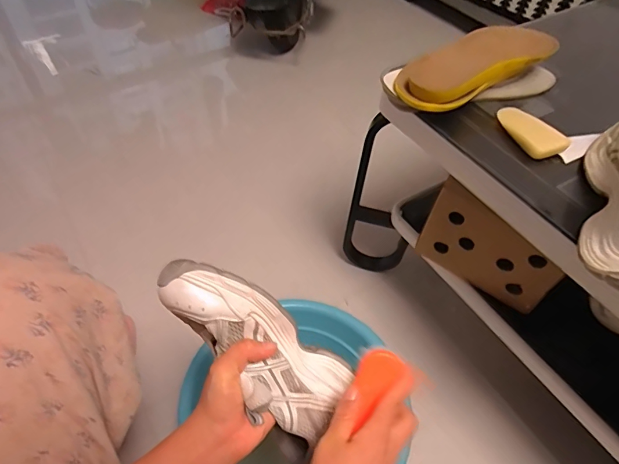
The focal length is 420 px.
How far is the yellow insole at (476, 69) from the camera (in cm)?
53.9
